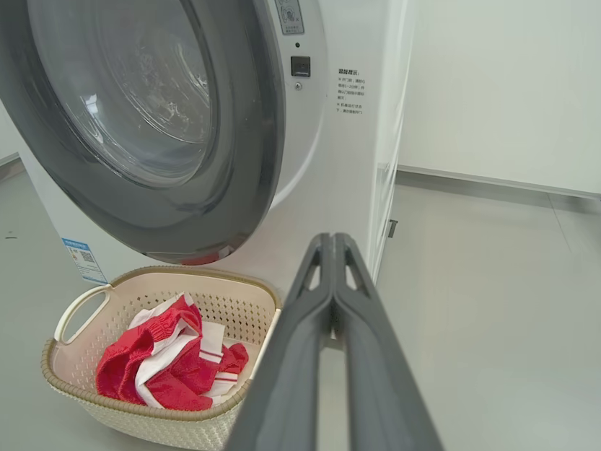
Along the camera's viewing axis, pixel (530, 17) is 71.9 cm out.
The photo places pixel (179, 54) at a depth of 44.6 cm.
Pixel (444, 45) and pixel (334, 146) are 61.8 cm apart.
Pixel (477, 196) lies at roughly 101.9 cm from the camera.
Pixel (334, 146) appears at a camera distance of 39.5 cm.
